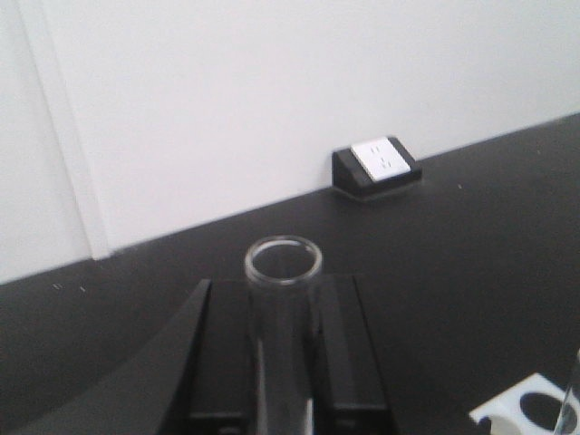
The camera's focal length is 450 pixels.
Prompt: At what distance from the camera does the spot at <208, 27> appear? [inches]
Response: approx. 25.9 inches

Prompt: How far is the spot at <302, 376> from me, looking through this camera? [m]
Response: approx. 0.101 metres

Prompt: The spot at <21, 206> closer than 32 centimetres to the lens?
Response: no

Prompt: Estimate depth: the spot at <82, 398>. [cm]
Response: approx. 7.1 centimetres

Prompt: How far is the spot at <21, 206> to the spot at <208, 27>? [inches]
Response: approx. 14.3 inches

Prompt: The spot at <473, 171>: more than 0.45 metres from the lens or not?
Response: yes

